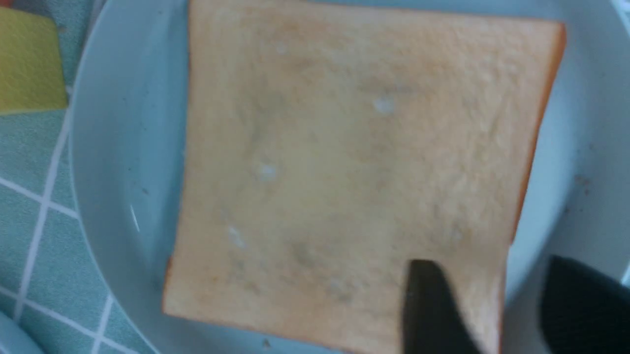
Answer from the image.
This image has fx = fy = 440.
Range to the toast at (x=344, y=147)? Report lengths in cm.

14.3 cm

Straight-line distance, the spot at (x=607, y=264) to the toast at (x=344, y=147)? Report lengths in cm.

9.1 cm

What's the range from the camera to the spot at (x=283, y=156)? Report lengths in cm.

14.8 cm

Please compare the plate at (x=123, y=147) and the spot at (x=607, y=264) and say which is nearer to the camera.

The spot at (x=607, y=264)

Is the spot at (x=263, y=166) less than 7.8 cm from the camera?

No

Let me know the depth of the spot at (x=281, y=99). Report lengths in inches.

5.7 in

